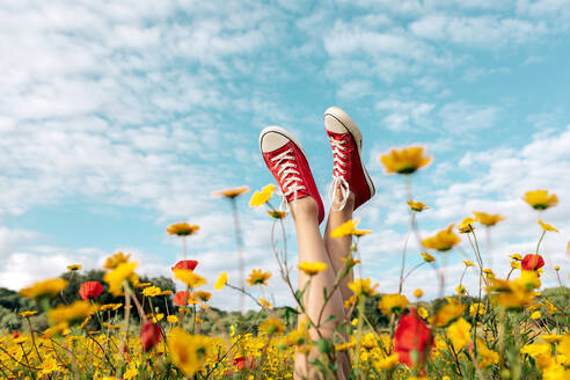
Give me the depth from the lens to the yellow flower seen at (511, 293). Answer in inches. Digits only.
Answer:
20.0
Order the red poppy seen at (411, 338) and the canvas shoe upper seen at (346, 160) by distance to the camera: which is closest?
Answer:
red poppy
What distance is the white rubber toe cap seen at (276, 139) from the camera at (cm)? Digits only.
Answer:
108.2
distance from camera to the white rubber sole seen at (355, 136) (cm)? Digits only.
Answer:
109.0
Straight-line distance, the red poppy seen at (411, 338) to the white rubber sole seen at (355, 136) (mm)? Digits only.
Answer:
629
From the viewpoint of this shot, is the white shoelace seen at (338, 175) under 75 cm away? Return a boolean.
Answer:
false
